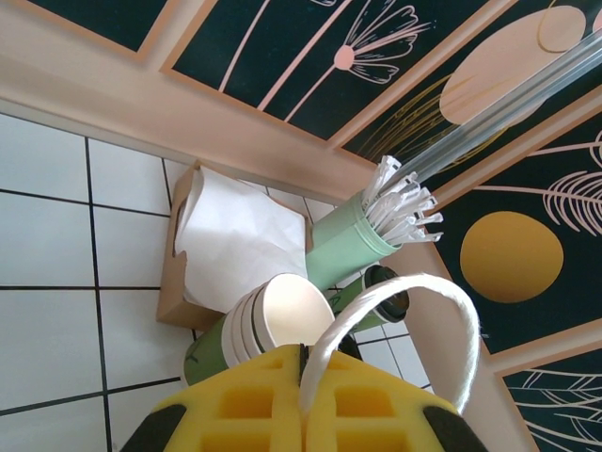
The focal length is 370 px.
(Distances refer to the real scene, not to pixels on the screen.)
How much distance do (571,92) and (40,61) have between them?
831mm

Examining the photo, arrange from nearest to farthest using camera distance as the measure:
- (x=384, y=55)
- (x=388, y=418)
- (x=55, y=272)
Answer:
(x=388, y=418) < (x=55, y=272) < (x=384, y=55)

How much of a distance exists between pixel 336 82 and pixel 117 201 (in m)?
0.351

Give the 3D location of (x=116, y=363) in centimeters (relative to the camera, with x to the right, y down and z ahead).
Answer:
(-17.1, 12.7, 34.6)

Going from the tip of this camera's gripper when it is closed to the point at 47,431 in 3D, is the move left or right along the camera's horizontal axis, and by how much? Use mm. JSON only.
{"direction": "left", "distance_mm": 197}

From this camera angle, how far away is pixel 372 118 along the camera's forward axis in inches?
26.02

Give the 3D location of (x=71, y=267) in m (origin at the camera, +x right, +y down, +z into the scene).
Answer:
(-0.224, 0.039, 0.362)

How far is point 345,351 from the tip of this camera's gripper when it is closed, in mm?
486

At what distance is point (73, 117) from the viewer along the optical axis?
455mm

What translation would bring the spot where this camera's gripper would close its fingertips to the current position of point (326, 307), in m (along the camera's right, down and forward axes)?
(0.025, 0.041, 0.257)

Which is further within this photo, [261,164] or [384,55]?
[261,164]

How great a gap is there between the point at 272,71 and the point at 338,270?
0.990 ft

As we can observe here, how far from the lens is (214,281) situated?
41.6 cm

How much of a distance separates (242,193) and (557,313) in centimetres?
58.9

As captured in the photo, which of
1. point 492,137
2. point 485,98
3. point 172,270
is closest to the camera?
point 172,270

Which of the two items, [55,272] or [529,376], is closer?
[55,272]

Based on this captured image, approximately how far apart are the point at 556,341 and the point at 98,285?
726mm

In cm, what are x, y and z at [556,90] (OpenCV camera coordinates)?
(48.4, -25.8, 69.3)

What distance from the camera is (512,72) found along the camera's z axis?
2.180 feet

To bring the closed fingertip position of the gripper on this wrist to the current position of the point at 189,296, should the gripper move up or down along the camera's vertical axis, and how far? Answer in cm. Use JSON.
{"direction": "down", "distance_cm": 3.4}

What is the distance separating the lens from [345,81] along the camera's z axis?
562 millimetres

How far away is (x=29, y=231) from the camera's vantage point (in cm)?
35.2

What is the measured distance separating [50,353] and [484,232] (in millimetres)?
740

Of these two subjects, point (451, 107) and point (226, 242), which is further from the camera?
point (451, 107)

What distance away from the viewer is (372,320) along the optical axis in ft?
1.765

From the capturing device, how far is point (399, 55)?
1.797 ft

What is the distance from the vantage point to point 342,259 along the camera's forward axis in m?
0.555
